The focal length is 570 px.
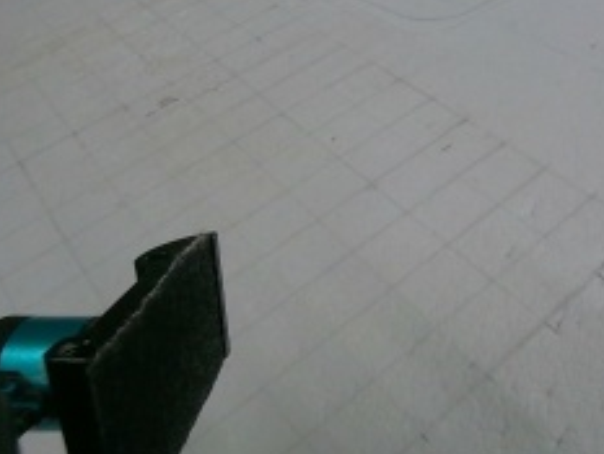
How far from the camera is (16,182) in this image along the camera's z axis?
244mm

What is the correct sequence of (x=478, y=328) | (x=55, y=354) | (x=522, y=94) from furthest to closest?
(x=522, y=94)
(x=478, y=328)
(x=55, y=354)

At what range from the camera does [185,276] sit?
0.091 meters

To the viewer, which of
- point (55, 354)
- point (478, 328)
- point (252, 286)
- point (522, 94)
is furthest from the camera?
point (522, 94)

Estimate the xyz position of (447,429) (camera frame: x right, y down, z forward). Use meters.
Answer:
(0.037, 0.051, 0.138)

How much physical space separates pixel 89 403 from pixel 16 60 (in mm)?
293

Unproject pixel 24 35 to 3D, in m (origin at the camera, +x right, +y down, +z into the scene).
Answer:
(-0.147, -0.103, 0.329)

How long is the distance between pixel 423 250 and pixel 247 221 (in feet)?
0.207

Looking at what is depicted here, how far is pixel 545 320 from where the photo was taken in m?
0.150

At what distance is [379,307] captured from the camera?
166 mm

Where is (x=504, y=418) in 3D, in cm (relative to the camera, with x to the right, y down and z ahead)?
(5.1, 4.9, 13.6)

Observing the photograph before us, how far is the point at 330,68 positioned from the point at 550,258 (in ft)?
0.439

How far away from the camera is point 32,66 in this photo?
30.4cm

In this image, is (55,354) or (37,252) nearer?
(55,354)

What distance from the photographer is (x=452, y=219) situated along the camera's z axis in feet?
0.594

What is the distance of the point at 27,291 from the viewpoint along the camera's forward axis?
0.663 feet

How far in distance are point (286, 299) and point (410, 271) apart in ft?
0.129

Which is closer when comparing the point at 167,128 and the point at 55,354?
the point at 55,354

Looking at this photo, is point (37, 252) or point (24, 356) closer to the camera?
point (24, 356)

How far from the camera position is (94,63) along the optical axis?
295 millimetres

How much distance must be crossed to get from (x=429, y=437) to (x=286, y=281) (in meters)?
0.066

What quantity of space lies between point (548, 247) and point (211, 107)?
0.502 ft

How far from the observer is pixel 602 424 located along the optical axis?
0.421 ft
